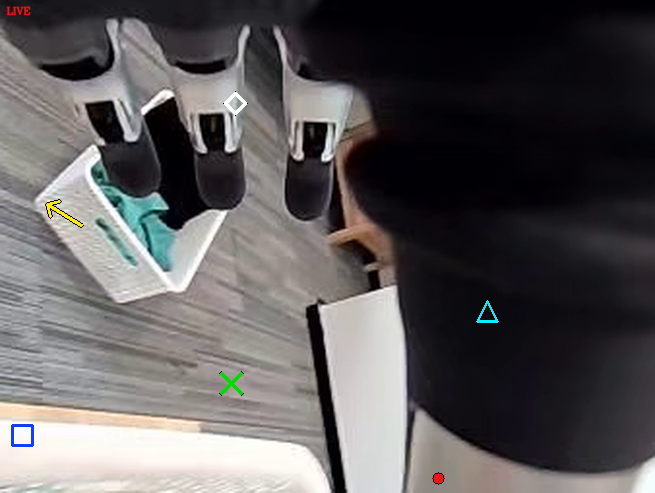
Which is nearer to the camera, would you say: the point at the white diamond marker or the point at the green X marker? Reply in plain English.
Pretty sure it's the point at the white diamond marker.

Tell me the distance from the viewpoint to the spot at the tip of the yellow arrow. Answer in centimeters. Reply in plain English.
Depth: 94.2 cm.

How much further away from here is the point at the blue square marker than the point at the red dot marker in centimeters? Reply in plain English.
Approximately 12.2 cm.

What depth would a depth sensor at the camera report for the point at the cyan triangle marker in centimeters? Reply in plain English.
That's 6.5 cm.

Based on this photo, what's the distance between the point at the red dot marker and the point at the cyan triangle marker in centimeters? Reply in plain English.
Around 3.0 cm.

